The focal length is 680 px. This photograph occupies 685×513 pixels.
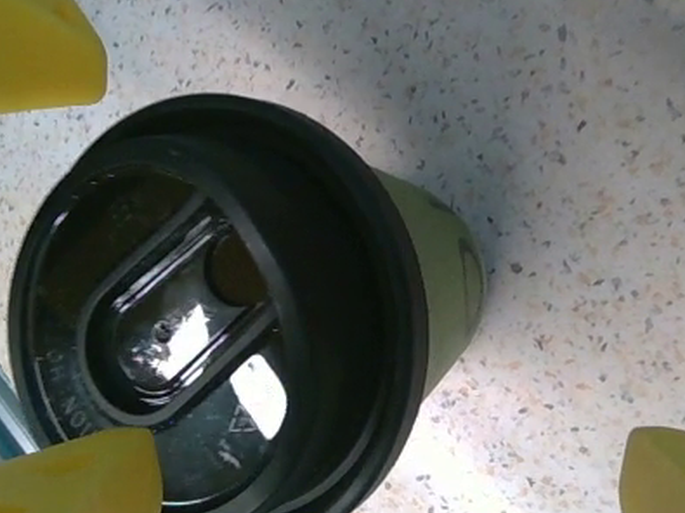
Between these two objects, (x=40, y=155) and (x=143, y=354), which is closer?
(x=143, y=354)

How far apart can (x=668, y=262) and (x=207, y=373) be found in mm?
142

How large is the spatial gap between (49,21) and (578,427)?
0.182m

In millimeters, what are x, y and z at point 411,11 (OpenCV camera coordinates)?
(23, -83, 223)

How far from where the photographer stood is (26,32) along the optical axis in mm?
156

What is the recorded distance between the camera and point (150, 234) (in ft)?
0.398

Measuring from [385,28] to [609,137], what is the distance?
0.083m

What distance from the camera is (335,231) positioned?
4.37 inches

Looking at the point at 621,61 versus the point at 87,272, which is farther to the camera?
the point at 621,61

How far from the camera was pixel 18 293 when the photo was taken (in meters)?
0.136

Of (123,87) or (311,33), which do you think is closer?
(311,33)

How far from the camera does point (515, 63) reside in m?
0.209

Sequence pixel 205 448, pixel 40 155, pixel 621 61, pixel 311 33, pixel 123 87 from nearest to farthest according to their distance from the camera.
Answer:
pixel 205 448 → pixel 621 61 → pixel 311 33 → pixel 123 87 → pixel 40 155

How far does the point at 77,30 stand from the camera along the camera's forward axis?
0.157m

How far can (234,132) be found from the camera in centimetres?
12.3

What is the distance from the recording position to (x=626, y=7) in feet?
0.636

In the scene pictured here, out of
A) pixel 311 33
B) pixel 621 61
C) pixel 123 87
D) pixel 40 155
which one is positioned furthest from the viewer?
pixel 40 155

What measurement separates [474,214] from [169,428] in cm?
12.9

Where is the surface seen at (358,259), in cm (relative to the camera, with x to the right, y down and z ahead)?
(0.3, 0.0, 11.2)

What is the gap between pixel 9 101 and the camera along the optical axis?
16.8cm

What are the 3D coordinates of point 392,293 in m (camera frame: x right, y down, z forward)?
(0.008, 0.006, 0.114)

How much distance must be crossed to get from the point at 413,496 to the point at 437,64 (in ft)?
0.474
